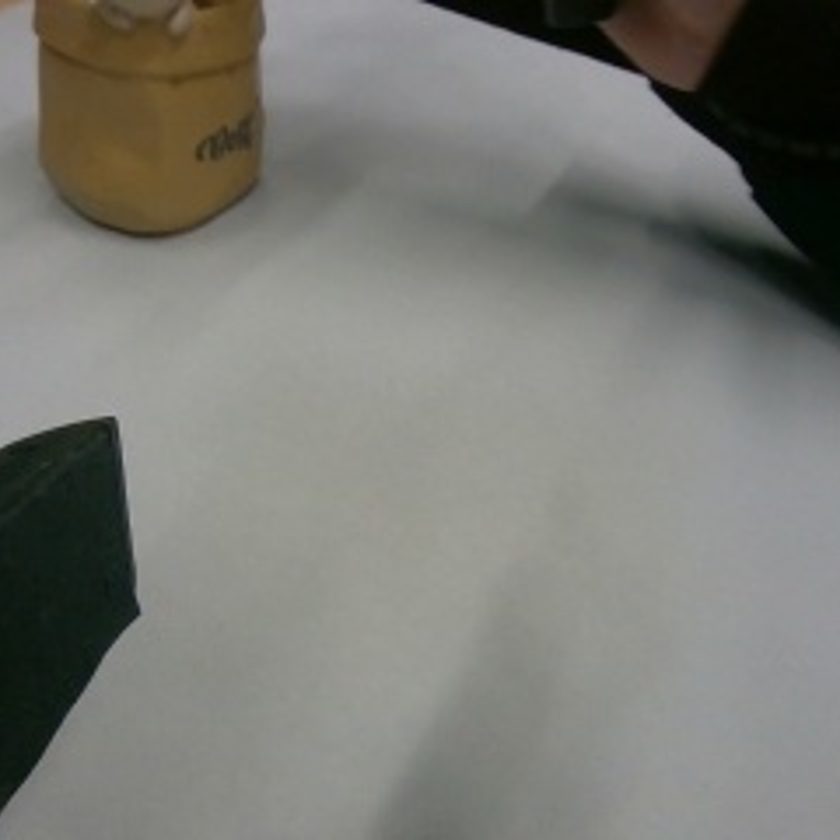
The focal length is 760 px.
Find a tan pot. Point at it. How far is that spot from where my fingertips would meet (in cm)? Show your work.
Where the fingertips would meet: at (499, 464), depth ≈ 11.2 cm
Tan pot: at (148, 96), depth ≈ 24.5 cm
Ahead = object depth - fingertip depth = 24.5 - 11.2 = 13.3 cm
Right of the fingertips ≈ -10.1 cm
Down from the fingertips ≈ -11.1 cm
Total distance = √(ahead² + right² + down²) = √(13.3² + (-10.1)² + (-11.1)²) = 20.1 cm
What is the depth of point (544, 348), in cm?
27.3
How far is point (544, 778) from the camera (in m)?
0.169
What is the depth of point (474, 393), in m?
0.251
